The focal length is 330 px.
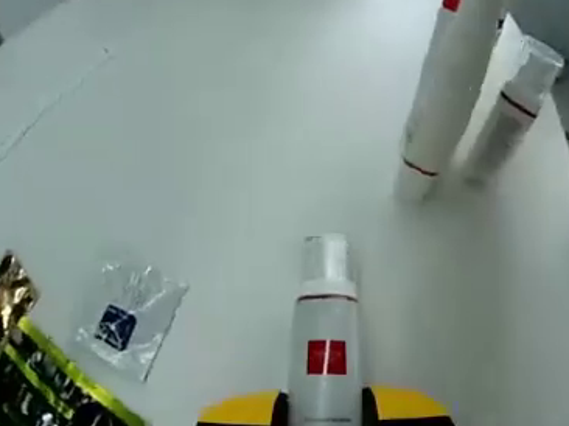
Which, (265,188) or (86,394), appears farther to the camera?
(265,188)

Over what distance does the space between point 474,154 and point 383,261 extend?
10.9 centimetres

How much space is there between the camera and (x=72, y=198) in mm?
223

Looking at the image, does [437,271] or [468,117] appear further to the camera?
[437,271]

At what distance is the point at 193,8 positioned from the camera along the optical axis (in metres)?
0.448

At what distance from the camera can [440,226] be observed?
0.207 metres

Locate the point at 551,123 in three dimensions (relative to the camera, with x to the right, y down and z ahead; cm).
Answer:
(32.1, -11.8, 29.3)

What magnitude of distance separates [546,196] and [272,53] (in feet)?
1.028

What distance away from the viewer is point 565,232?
20.4cm

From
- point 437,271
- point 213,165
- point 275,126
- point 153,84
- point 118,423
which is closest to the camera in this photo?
point 118,423

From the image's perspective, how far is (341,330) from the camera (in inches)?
4.85

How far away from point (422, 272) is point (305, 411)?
4.82 inches

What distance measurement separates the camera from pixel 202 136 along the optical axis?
0.256 meters

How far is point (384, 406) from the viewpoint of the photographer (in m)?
0.082

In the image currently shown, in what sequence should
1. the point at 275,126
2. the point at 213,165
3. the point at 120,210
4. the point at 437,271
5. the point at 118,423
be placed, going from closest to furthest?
the point at 118,423 → the point at 437,271 → the point at 120,210 → the point at 213,165 → the point at 275,126

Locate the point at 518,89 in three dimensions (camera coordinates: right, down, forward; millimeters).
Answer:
(138, -78, 151)

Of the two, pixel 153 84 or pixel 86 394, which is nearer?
pixel 86 394

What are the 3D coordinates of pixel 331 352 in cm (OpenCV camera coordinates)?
(1.8, 5.2, 11.5)

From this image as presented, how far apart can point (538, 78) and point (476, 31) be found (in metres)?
0.072

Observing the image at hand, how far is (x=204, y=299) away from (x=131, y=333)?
0.049m

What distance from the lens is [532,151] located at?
25.9 cm

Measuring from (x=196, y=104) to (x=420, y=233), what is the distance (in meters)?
0.218

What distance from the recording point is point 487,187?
22.8cm
